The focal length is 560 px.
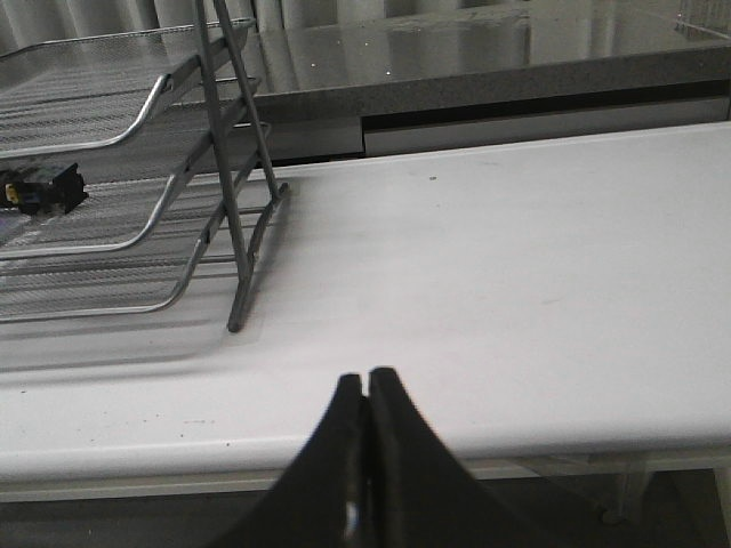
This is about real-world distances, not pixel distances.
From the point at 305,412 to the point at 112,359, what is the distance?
0.169 metres

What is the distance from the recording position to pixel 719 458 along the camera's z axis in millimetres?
329

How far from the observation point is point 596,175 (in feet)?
2.012

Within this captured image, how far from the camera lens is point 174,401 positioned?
0.380 metres

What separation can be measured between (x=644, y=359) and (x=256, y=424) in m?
0.252

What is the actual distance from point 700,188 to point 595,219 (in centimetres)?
12.3

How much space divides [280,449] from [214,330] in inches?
5.42

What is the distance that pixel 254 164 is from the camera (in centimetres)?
57.9

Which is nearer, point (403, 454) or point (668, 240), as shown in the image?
point (403, 454)

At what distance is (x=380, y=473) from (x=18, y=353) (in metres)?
0.457

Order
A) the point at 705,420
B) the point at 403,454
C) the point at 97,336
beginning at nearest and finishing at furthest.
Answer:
1. the point at 403,454
2. the point at 705,420
3. the point at 97,336

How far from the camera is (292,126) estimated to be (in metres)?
0.720

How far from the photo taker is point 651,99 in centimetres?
69.5

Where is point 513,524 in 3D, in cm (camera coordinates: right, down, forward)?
(1.7, 2.9, 6.3)

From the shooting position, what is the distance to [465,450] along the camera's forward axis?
1.075ft

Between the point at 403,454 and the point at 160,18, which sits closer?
the point at 403,454

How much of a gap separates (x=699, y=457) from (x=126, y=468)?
339mm

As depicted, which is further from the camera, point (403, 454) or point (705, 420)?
point (705, 420)

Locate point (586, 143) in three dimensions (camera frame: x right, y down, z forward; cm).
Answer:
(27.5, -14.4, 69.4)

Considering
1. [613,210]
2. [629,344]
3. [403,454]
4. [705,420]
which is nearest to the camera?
[403,454]

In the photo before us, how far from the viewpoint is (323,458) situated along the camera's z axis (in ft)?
0.262

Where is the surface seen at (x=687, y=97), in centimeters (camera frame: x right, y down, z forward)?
(39.6, -19.9, 69.0)

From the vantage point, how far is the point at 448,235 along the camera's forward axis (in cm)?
53.7
